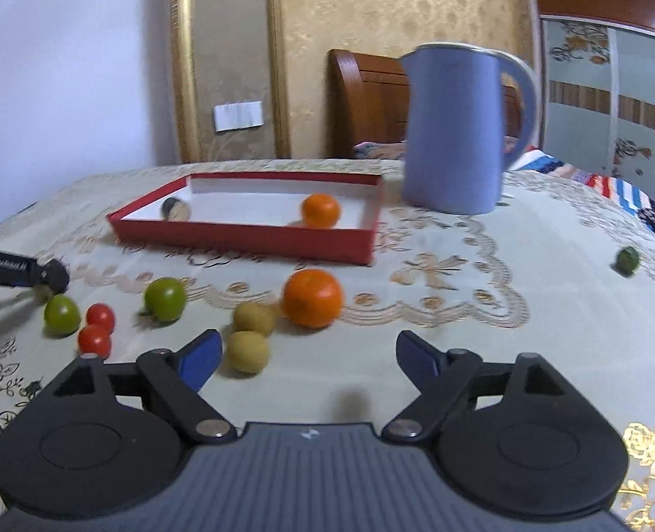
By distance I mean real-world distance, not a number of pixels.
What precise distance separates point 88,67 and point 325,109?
0.959 meters

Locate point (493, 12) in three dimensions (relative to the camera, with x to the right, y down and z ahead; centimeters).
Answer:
(129.7, -187.7, 166.9)

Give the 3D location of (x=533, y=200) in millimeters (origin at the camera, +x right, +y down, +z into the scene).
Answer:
(358, -109, 477)

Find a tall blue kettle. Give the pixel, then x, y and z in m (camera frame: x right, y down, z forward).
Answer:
(454, 131), at (0.169, -0.175, 0.382)

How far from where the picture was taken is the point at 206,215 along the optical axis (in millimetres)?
426

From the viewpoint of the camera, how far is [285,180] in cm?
47.9

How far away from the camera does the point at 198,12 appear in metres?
0.791

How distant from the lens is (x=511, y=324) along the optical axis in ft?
0.726

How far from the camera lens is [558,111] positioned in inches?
101.00

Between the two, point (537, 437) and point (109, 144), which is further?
point (109, 144)

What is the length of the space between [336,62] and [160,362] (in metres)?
1.379

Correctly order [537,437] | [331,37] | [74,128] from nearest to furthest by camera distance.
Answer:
[537,437], [74,128], [331,37]

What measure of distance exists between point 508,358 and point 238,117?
3.652 feet

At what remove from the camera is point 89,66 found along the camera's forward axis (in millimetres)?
719

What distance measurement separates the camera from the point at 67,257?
328 mm

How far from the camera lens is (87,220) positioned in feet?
1.468

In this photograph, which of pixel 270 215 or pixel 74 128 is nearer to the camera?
pixel 270 215

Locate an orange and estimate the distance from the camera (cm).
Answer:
(313,299), 22.0 cm

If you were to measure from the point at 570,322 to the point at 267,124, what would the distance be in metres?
1.147
